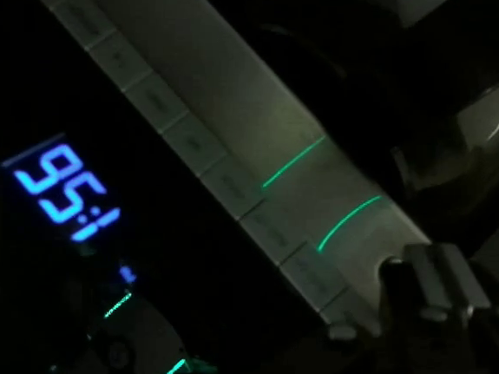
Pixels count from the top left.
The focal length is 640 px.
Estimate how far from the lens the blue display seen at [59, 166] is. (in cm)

16.3 cm

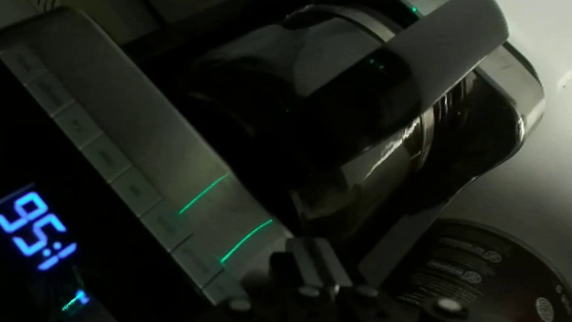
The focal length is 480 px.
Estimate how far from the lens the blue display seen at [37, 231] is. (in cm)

15.4 cm

